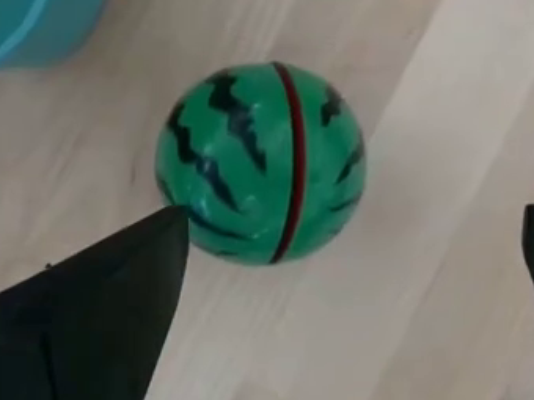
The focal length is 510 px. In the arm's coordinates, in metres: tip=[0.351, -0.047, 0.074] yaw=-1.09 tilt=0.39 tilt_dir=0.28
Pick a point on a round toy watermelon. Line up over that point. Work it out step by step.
Round toy watermelon: at (261, 162)
Going straight down, the gripper lands at: (336, 209)
Gap right in the picture ≈ -0.019 m
Gap up in the picture ≈ 0.012 m
Picture right, in the arm's axes = (cos(yaw), sin(yaw)) = (cos(-1.09), sin(-1.09)) = (0.462, -0.887)
Picture up, in the arm's axes = (-sin(yaw), cos(yaw)) = (0.887, 0.462)
Move = gap right · picture right + gap up · picture up = -0.019 · (0.462, -0.887) + 0.012 · (0.887, 0.462) = (0.002, 0.022) m
New position = tip + move = (0.351, -0.047) + (0.002, 0.022) = (0.353, -0.025) m
Distance to move = √(0.002² + 0.022²) = 0.022 m
Lined up before the move (within 0.02 m)? 0.022 ≥ 0.02, so no
